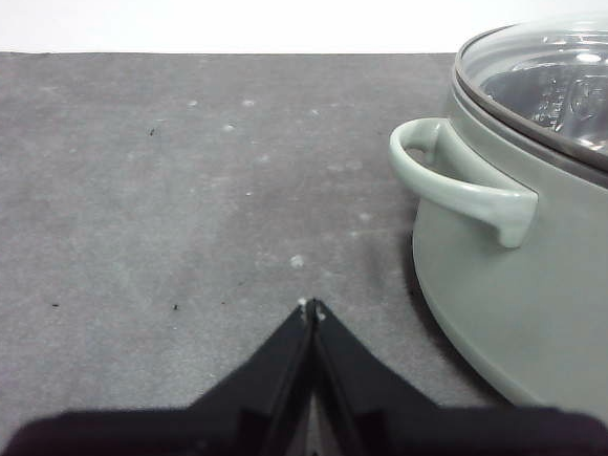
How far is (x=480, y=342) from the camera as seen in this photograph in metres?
0.22

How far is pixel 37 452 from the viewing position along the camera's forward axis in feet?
0.17

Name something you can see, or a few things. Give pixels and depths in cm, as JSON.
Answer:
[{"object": "steamer", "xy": [535, 315], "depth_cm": 18.5}]

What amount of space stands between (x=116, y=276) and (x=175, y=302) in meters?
0.05

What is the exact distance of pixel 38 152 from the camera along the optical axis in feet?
1.48

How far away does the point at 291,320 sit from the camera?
0.12 m

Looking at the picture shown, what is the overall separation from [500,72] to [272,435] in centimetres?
26.1

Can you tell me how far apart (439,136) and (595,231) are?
0.273 ft

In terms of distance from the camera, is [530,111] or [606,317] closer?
[606,317]

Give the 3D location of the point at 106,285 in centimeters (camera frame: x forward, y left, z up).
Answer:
(30.5, 12.5, -3.6)

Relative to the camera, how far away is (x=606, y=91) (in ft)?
1.01

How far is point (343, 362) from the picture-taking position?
95 mm

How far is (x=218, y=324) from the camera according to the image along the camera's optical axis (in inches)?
10.99

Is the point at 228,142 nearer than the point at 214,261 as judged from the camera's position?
No

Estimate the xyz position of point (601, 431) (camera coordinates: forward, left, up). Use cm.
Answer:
(5.4, -3.4, -2.3)

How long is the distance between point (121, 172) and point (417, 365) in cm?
30.3

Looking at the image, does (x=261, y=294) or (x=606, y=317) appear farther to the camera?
(x=261, y=294)

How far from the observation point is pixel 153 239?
34.3 centimetres
